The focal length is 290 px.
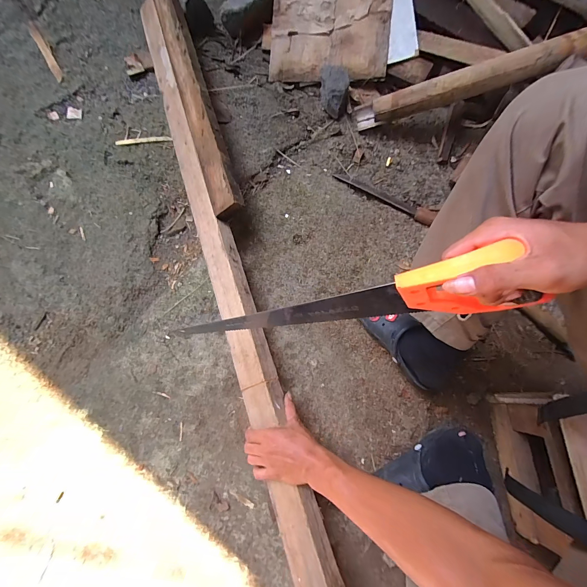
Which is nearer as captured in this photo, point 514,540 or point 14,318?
point 514,540

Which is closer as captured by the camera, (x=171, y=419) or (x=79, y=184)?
(x=171, y=419)

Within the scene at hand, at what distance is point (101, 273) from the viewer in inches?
26.67

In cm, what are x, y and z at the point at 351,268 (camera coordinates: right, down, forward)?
(14.1, -6.0, 70.3)

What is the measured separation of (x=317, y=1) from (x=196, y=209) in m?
0.713

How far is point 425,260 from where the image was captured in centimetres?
44.5

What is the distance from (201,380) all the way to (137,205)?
1.528 ft

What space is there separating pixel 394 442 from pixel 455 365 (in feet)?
0.769

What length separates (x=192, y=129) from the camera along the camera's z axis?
0.684 m

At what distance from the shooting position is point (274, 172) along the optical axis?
78.6 cm

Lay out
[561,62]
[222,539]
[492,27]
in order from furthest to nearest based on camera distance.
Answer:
[492,27] > [561,62] > [222,539]

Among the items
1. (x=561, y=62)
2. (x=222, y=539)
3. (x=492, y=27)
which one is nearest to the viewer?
(x=222, y=539)

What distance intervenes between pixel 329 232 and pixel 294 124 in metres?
0.350

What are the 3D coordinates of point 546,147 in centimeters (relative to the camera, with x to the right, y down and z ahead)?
(22.7, -13.1, 26.1)

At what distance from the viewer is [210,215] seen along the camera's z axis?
62.2 cm

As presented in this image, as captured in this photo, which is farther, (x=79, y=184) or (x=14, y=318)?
(x=79, y=184)

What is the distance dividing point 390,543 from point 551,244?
1.070ft

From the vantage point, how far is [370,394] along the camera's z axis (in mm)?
627

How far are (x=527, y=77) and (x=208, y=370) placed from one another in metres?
0.981

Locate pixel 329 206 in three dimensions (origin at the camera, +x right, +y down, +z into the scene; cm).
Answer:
(9.2, -22.3, 74.1)

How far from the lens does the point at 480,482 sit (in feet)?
1.501

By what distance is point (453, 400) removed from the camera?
0.647m

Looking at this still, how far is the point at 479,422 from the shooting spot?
62.9cm
